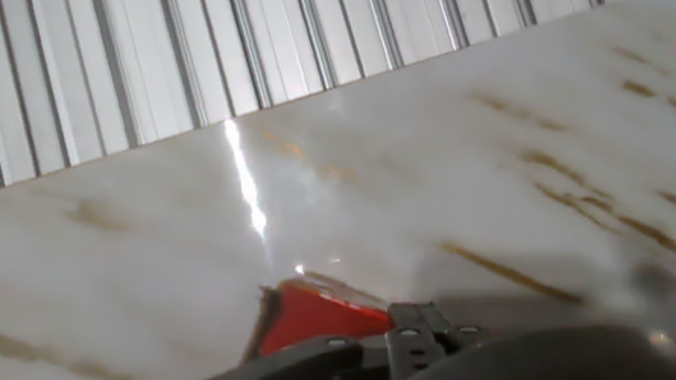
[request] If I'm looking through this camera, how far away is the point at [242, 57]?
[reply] about 0.456 m
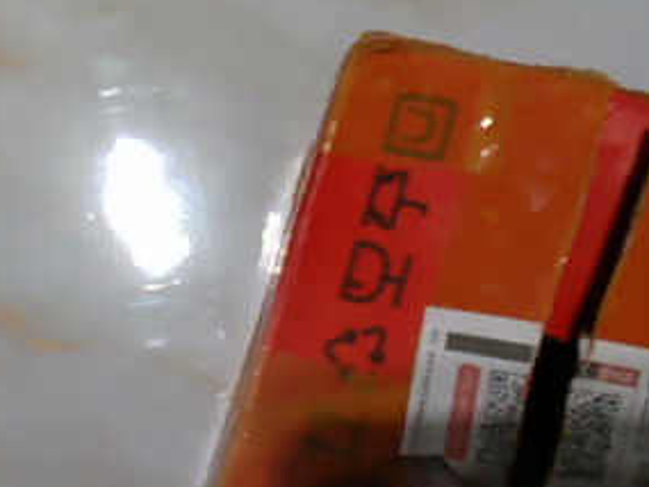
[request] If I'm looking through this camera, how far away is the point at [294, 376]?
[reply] about 0.243 m
